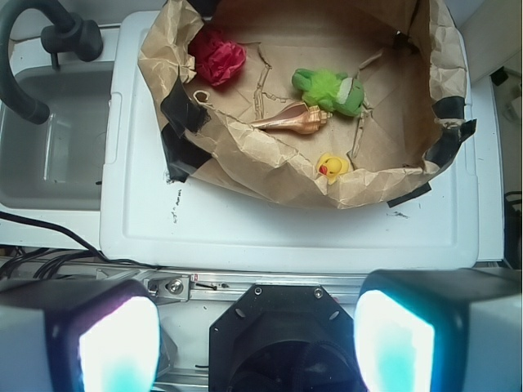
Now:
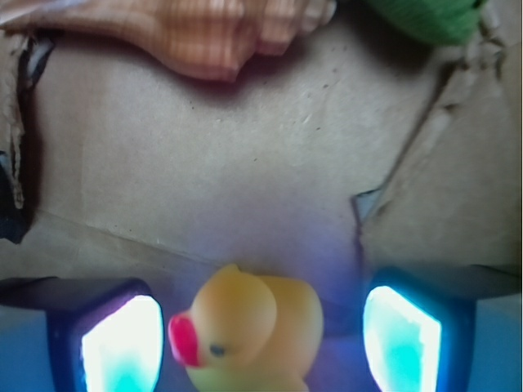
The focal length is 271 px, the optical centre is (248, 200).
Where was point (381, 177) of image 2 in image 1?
[351, 147]
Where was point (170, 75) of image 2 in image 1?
[295, 135]
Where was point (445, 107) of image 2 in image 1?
[360, 127]
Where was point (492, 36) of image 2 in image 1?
[368, 107]
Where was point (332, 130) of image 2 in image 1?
[336, 139]
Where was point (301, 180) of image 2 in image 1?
[333, 152]
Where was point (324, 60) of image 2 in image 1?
[330, 124]
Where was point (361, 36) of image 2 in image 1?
[337, 117]
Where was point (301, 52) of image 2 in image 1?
[324, 124]
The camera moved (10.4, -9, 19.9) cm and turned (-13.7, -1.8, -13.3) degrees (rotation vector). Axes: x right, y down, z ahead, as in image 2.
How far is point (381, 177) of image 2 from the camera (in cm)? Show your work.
Match in image 1: (351, 147)
Lens distortion: small
With the camera's turn undone = (351, 147) rotated by (13.7, 1.8, 13.3) degrees = (387, 104)
Shift in y = 104 - 177 = -73 px
Pixels from centre = 104 - 200 = -96 px
Depth = (focal length * move down - pixels from centre * move ahead) / shift = (271 * (-9) - (-96) * 19.9) / (-73) = (-2439 - (-1910.4)) / (-73) = -528.6 / (-73) = 7.2 cm
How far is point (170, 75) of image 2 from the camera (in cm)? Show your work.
Match in image 1: (295, 135)
Lens distortion: small
With the camera's turn undone = (295, 135) rotated by (13.7, 1.8, 13.3) degrees = (331, 76)
Shift in x = 331 - 170 = 161 px
Pixels from centre = 331 - 248 = 83 px
Depth = (focal length * move right - pixels from centre * move ahead) / shift = (271 * 10.4 - 83 * 19.9) / 161 = (2818.4 - 1651.7) / 161 = 1166.7 / 161 = 7.2 cm
